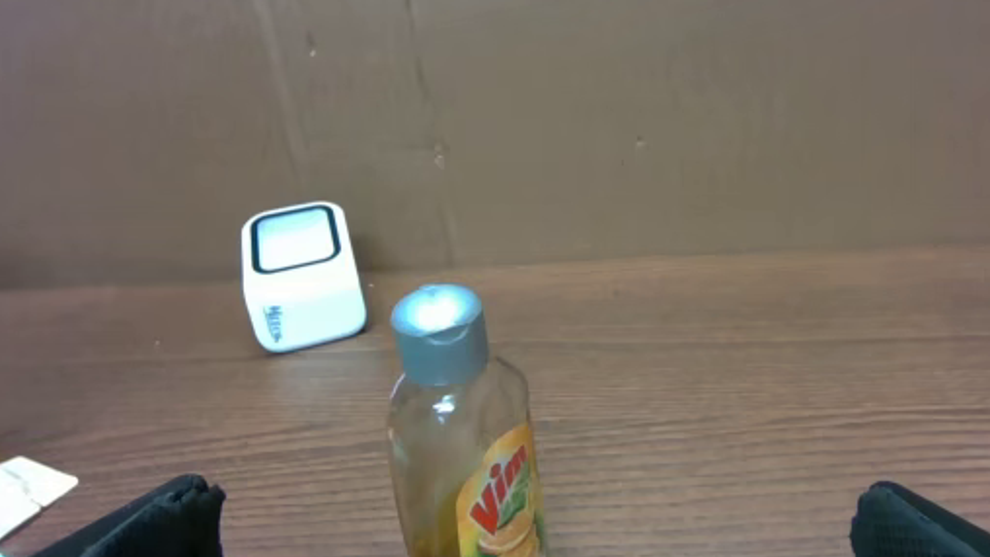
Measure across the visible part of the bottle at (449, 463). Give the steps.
Physical size ≈ 5.2 cm
Opposite edges: (393, 472), (532, 451)
Size in the image = √((532 − 393)² + (472 − 451)²) = 141 px
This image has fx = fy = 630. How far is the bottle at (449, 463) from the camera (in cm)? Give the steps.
Distance from the camera = focal length × physical size / size in the image = 630 × 5.2 / 141 = 23.2 cm
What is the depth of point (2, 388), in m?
0.520
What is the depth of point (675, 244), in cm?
62.6
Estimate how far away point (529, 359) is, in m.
0.482
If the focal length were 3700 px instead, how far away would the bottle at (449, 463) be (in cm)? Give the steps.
Distance from the camera = focal length × physical size / size in the image = 3700 × 5.2 / 141 = 136.5 cm
